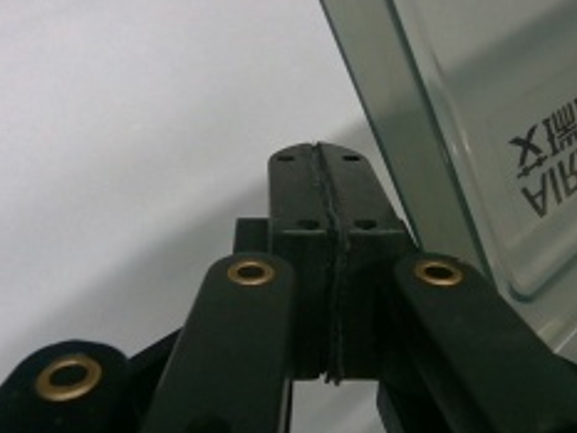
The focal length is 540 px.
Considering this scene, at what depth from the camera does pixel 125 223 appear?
12.8 cm

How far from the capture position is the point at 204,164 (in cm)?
13.8

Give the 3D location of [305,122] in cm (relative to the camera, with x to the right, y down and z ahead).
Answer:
(0.5, -2.6, 14.9)

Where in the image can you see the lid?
[570, 149]

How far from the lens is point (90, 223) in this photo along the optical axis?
126mm

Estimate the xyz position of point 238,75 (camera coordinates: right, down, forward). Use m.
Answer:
(-0.014, -0.040, 0.153)

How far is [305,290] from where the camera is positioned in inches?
3.41

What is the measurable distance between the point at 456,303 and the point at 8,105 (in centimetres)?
12.2

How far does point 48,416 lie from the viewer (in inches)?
2.10

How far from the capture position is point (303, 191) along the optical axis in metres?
0.099

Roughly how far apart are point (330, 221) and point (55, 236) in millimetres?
70

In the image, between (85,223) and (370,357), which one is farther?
(85,223)

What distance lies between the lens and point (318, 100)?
0.153m

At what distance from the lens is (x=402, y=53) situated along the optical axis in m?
0.148

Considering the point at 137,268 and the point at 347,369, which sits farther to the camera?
the point at 137,268

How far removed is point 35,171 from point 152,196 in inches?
1.14

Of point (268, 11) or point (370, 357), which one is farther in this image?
point (268, 11)

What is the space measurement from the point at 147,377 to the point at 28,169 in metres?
0.083
